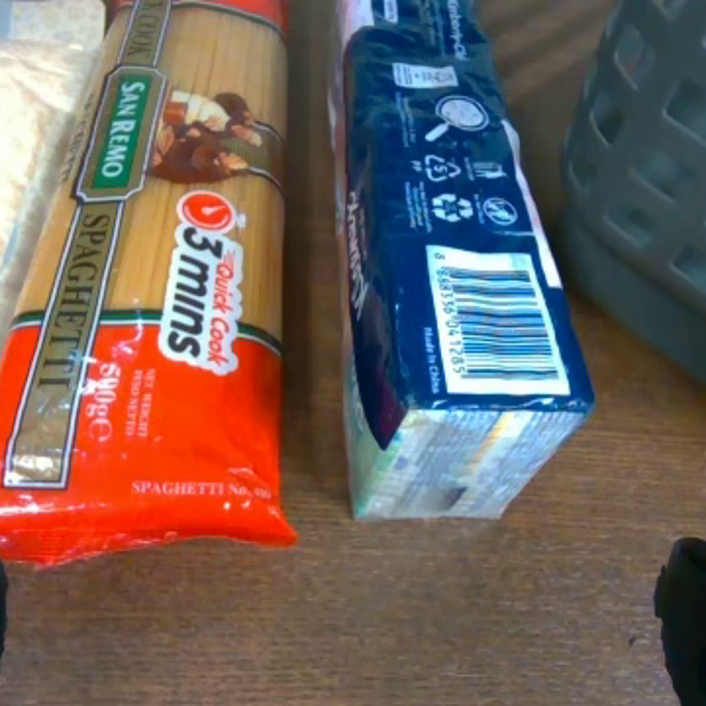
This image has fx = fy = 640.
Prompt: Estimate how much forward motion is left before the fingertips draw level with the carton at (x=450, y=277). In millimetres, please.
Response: About 88 millimetres along the axis.

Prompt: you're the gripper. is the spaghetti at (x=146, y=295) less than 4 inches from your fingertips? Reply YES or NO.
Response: NO

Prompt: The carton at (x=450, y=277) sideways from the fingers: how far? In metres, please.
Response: From here, 0.026 metres to the right.

